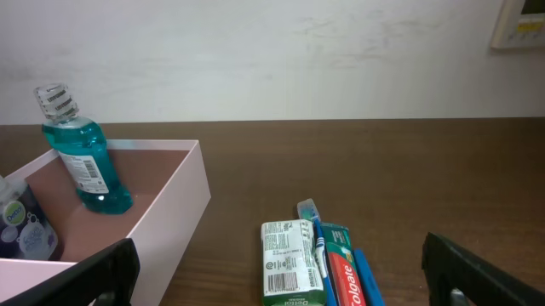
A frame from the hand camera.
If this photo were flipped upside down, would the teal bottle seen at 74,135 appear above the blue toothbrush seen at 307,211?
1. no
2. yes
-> 1.
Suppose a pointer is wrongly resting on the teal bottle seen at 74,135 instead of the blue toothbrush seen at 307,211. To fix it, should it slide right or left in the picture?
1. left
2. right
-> 2.
